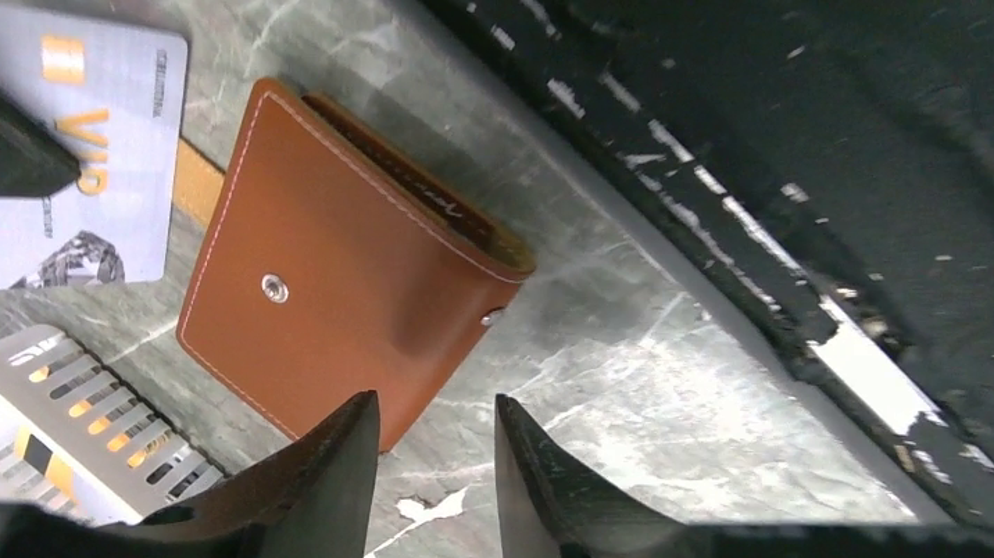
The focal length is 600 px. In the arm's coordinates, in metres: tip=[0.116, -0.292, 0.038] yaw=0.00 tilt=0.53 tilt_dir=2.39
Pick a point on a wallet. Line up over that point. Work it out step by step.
Wallet: pixel (357, 276)
Spot straight below the gripper: (460, 375)
Error right in the image ≈ -0.027 m
Error up in the image ≈ 0.026 m
Image right, in the arm's axes = (cos(yaw), sin(yaw)) = (cos(0.00), sin(0.00)) = (1.000, 0.000)
Image up, in the arm's axes = (-sin(yaw), cos(yaw)) = (0.000, 1.000)
Move = error right × image right + error up × image up = -0.027 × (1.000, 0.000) + 0.026 × (0.000, 1.000) = (-0.027, 0.026) m
Goal = tip + move = (0.116, -0.292) + (-0.027, 0.026) = (0.089, -0.266) m
Distance to move = √((-0.027)² + 0.026²) = 0.037 m
Lined up to begin with (within 0.02 m)? 0.037 ≥ 0.02, so no
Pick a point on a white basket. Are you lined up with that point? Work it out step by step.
White basket: pixel (27, 385)
Spot straight below the gripper: (460, 375)
Error right in the image ≈ -0.166 m
Error up in the image ≈ -0.037 m
Image right, in the arm's axes = (cos(yaw), sin(yaw)) = (cos(0.00), sin(0.00)) = (1.000, 0.000)
Image up, in the arm's axes = (-sin(yaw), cos(yaw)) = (0.000, 1.000)
Move = error right × image right + error up × image up = -0.166 × (1.000, 0.000) + (-0.037) × (0.000, 1.000) = (-0.166, -0.037) m
Goal = tip + move = (0.116, -0.292) + (-0.166, -0.037) = (-0.050, -0.329) m
Distance to move = √((-0.166)² + (-0.037)²) = 0.170 m
Lined up (within 0.02 m)? 0.170 ≥ 0.02, so no
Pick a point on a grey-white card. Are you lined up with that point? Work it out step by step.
Grey-white card: pixel (88, 70)
Spot straight below the gripper: (460, 375)
Error right in the image ≈ -0.097 m
Error up in the image ≈ 0.073 m
Image right, in the arm's axes = (cos(yaw), sin(yaw)) = (cos(0.00), sin(0.00)) = (1.000, 0.000)
Image up, in the arm's axes = (-sin(yaw), cos(yaw)) = (0.000, 1.000)
Move = error right × image right + error up × image up = -0.097 × (1.000, 0.000) + 0.073 × (0.000, 1.000) = (-0.097, 0.073) m
Goal = tip + move = (0.116, -0.292) + (-0.097, 0.073) = (0.019, -0.219) m
Distance to move = √((-0.097)² + 0.073²) = 0.121 m
Lined up (within 0.02 m)? 0.121 ≥ 0.02, so no
